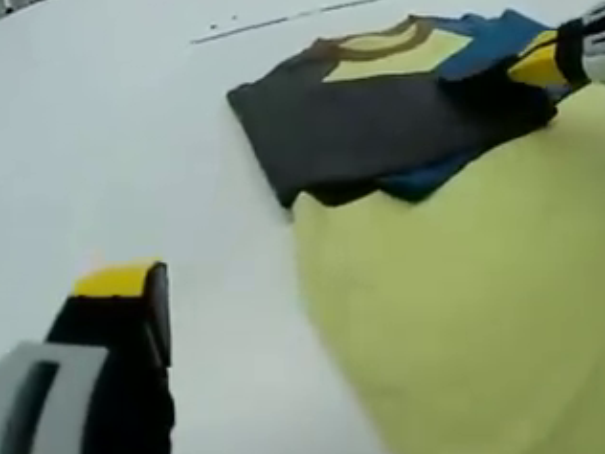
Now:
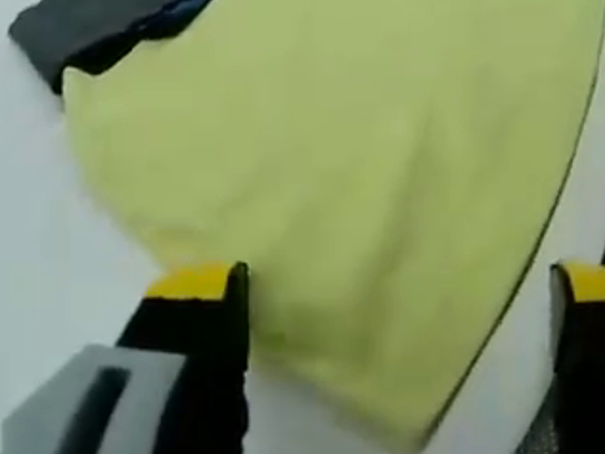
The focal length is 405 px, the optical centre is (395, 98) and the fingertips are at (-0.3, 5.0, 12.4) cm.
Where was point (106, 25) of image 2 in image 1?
[344, 161]
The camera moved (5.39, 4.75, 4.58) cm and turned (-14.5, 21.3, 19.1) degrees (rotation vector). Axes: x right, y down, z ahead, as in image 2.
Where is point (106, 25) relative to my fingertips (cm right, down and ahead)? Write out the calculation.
Same point in image 1: (344, 161)
Lens distortion: too large to triangulate
Depth ≈ 20.1 cm
Right of the camera ≈ -18.0 cm
Down from the camera ≈ -4.5 cm
From the fingertips = (right, down, depth) - fingertips = (-18.0, -4.5, 20.1) - (-0.3, 5.0, 12.4) = (-17.7, -9.5, 7.7) cm
Between the fingers? no
